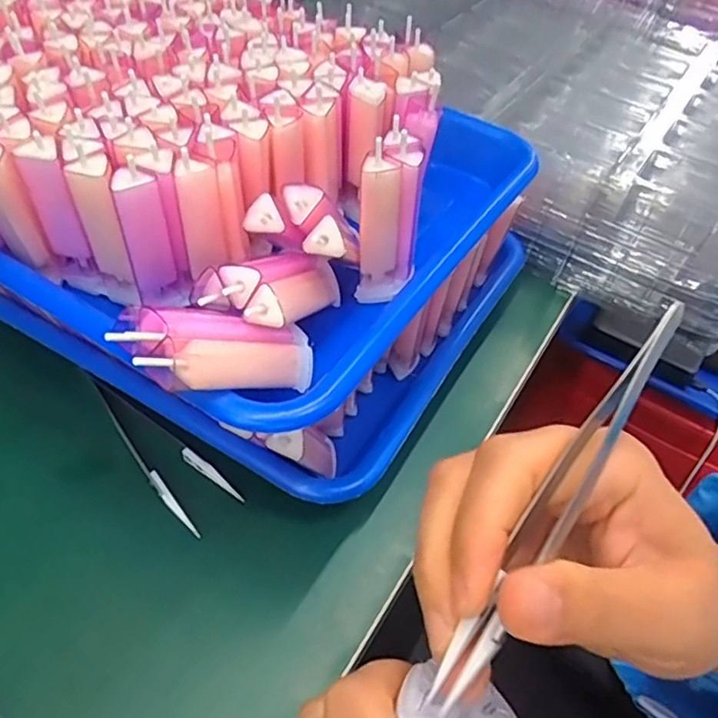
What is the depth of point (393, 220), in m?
0.25
